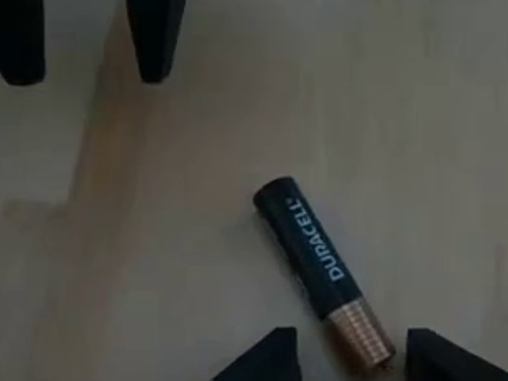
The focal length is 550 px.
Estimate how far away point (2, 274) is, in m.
0.111
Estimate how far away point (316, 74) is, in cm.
12.9
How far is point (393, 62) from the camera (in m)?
0.130
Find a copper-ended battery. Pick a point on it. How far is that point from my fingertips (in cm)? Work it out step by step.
Where the fingertips would meet: at (347, 347), depth ≈ 10.9 cm
Copper-ended battery: at (316, 263), depth ≈ 10.8 cm
Ahead = object depth - fingertip depth = 10.8 - 10.9 = -0.1 cm
Right of the fingertips ≈ -0.6 cm
Down from the fingertips ≈ -1.7 cm
Straight-line distance = sqrt(ahead^2 + right^2 + down^2) = sqrt((-0.1)^2 + (-0.6)^2 + (-1.7)^2) = 1.8 cm
